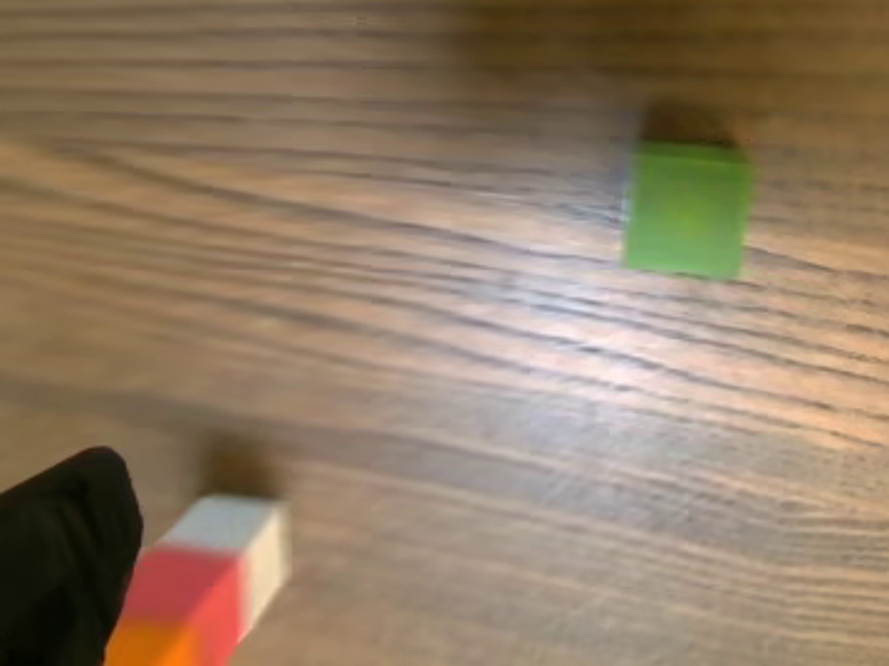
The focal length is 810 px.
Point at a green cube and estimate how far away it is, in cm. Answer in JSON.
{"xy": [692, 177], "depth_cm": 19.8}
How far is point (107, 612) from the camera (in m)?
0.10
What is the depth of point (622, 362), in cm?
23.7
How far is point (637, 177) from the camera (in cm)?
20.1
